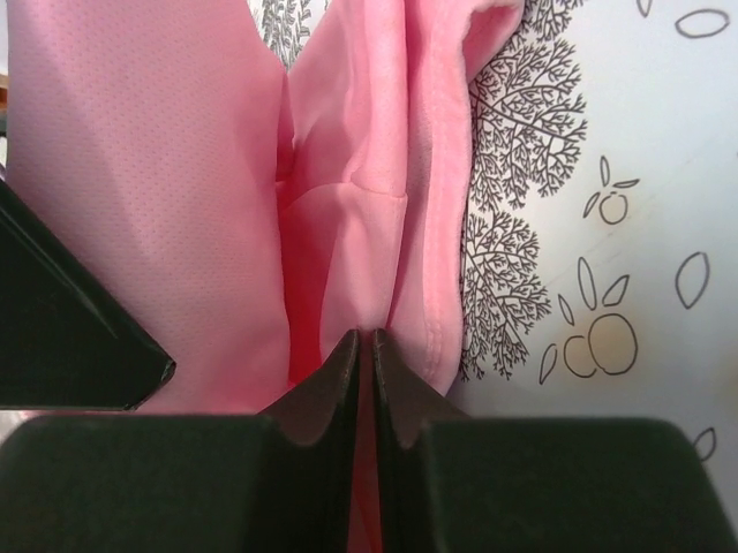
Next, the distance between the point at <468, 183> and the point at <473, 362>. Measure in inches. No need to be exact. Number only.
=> 2
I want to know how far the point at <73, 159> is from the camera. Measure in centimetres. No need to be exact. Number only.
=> 8
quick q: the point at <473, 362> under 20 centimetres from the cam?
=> Yes.
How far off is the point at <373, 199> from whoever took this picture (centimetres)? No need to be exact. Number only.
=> 12
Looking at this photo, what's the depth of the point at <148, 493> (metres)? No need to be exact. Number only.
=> 0.03
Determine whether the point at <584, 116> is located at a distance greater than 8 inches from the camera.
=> No.
